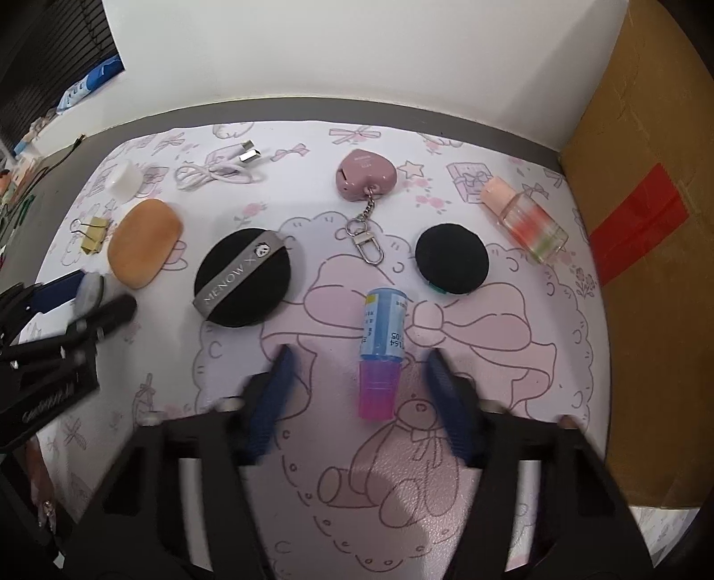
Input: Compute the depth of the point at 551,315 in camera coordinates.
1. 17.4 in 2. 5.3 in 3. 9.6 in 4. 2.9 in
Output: 2
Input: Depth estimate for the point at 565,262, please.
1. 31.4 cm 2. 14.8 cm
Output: 2
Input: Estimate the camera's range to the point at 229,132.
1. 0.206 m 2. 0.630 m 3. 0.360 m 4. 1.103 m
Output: 1
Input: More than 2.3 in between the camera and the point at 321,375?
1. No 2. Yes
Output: 2
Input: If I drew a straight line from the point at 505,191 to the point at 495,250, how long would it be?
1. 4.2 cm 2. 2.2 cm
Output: 1
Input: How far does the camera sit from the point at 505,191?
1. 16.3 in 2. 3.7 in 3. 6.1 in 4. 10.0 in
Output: 3
